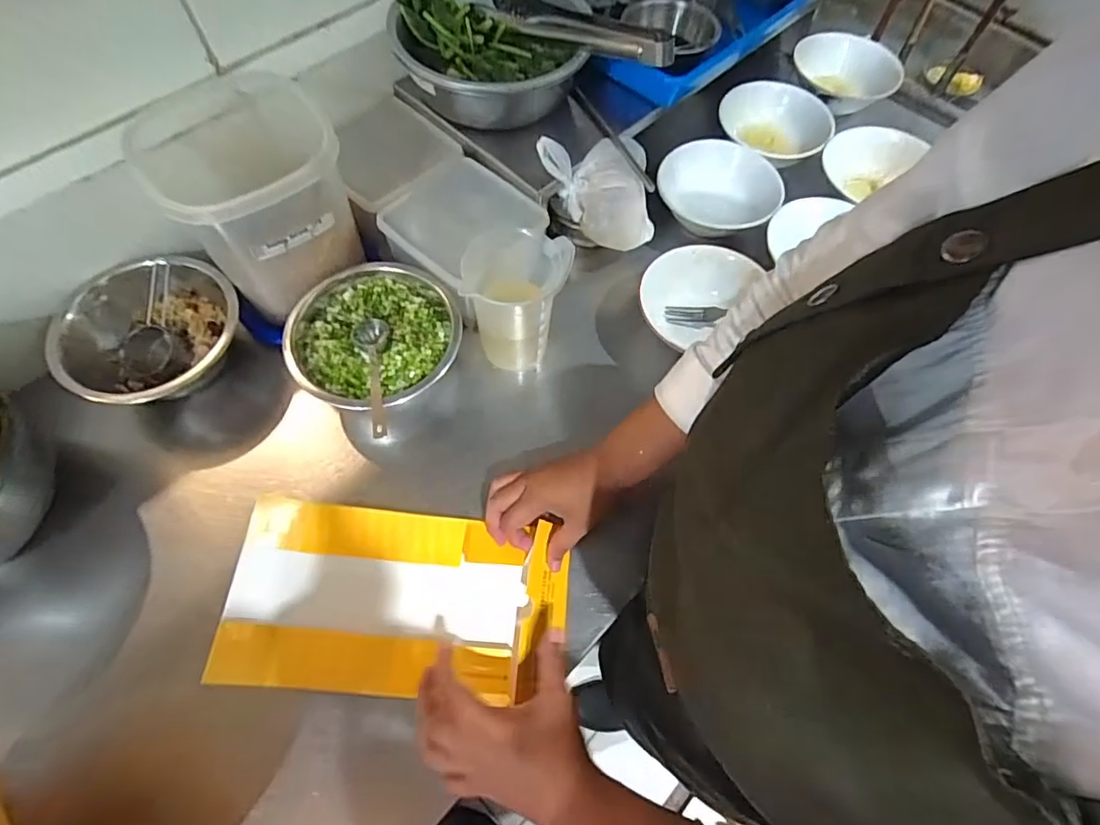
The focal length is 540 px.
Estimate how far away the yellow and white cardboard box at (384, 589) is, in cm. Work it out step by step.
Opposite edges: (227, 594), (567, 619)
Actual span ≈ 30.0 cm
Span in pixels = sqrt((567 - 227)^2 + (619 - 594)^2) = 341 px
Depth = focal length * actual span / span in pixels = 540 * 30.0 / 341 = 47.5 cm
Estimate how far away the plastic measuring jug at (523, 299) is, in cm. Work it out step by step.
Opposite edges: (517, 229), (517, 372)
Actual span ≈ 14.7 cm
Span in pixels = 372 - 229 = 143 px
Depth = focal length * actual span / span in pixels = 540 * 14.7 / 143 = 55.5 cm
